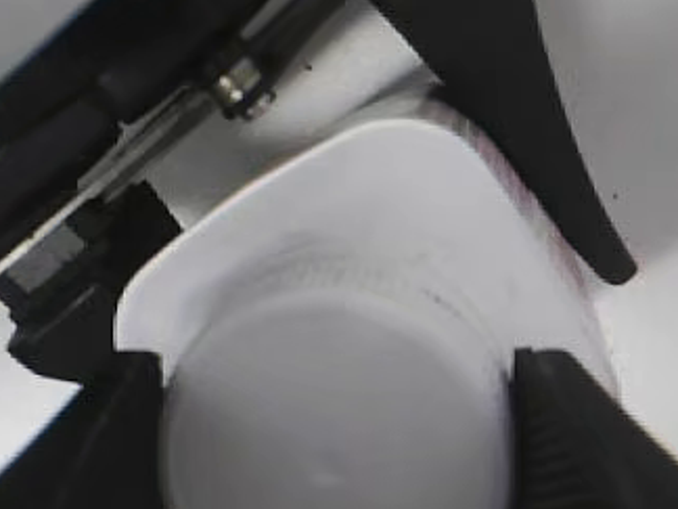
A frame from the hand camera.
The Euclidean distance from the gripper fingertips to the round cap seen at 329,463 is 1.8cm.
